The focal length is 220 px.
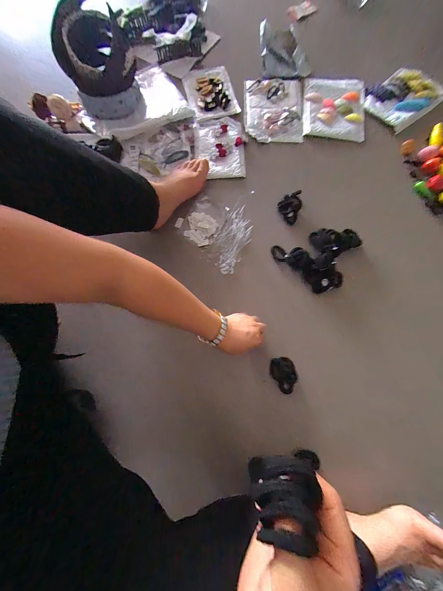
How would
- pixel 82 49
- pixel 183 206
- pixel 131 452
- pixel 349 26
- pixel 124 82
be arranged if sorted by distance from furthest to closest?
pixel 349 26 → pixel 82 49 → pixel 124 82 → pixel 183 206 → pixel 131 452

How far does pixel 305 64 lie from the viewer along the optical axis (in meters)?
0.602

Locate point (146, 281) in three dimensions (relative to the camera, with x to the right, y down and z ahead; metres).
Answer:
(-0.091, -0.017, 0.261)

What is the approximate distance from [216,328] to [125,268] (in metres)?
0.162

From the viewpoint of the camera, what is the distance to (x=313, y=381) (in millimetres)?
431

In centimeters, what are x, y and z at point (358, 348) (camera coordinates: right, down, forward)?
(28.6, 11.1, 45.2)

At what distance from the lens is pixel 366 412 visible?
0.424 meters

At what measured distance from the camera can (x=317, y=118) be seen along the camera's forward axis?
1.871 feet

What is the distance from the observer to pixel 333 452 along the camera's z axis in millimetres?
397

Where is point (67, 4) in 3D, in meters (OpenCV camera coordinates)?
(-0.338, -0.639, 0.473)

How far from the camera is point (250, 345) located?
1.236 feet

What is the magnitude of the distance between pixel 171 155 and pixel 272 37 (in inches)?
17.91

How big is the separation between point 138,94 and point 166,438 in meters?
0.840

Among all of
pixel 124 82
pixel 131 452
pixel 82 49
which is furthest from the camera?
pixel 82 49

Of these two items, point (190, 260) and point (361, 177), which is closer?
point (190, 260)

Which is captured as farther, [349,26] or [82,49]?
[349,26]

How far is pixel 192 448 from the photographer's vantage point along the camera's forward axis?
39.6 cm

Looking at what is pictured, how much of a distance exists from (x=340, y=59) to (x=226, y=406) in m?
1.231

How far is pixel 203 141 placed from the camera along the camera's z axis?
0.547 meters

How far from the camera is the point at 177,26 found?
1.974 feet

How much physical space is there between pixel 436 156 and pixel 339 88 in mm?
313

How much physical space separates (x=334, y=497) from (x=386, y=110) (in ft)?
2.784

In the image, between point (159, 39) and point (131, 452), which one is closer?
point (131, 452)
